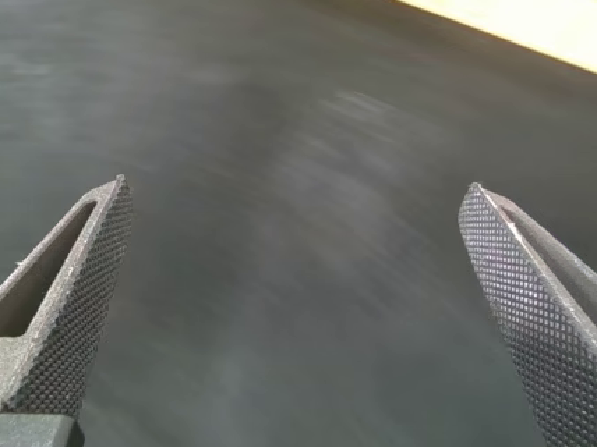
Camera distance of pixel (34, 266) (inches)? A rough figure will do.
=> 4 in
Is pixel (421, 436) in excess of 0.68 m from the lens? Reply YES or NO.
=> NO
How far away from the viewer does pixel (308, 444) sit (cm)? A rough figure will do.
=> 28 cm
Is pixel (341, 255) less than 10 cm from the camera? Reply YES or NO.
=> NO
